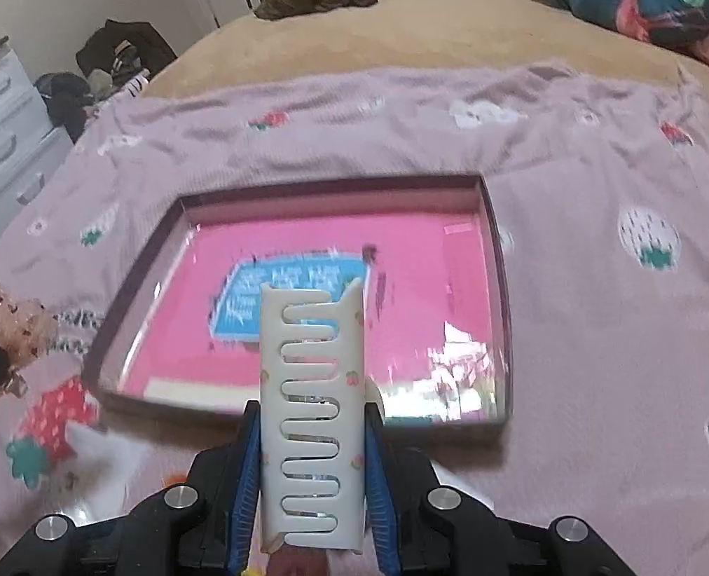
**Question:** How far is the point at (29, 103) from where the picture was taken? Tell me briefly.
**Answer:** Depth: 112.1 cm.

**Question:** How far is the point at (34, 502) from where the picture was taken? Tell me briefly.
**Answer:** Depth: 23.1 cm.

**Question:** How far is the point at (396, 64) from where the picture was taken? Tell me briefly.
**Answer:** Depth: 67.7 cm.

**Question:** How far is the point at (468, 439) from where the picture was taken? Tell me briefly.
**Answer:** Depth: 23.4 cm.

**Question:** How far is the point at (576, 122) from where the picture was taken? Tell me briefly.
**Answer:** Depth: 44.9 cm.

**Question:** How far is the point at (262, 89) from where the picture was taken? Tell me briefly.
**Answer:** Depth: 63.4 cm.

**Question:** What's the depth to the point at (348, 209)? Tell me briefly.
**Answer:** About 39.8 cm from the camera.

